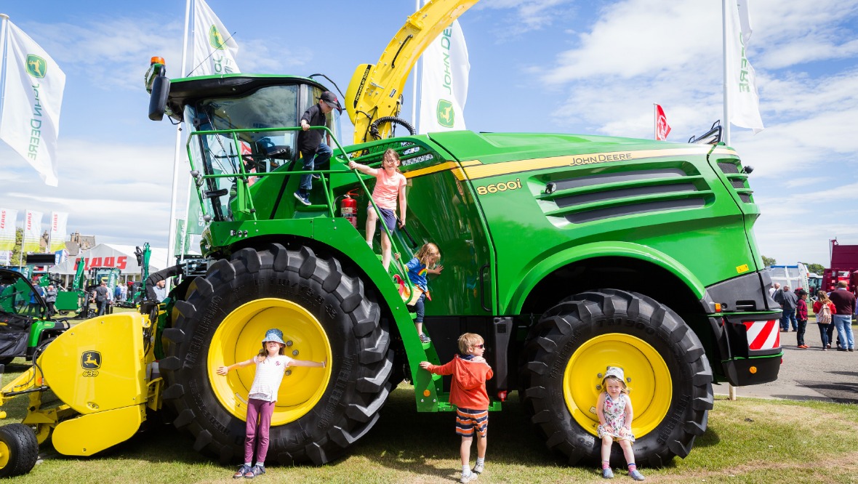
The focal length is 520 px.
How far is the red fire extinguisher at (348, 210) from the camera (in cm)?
479.7
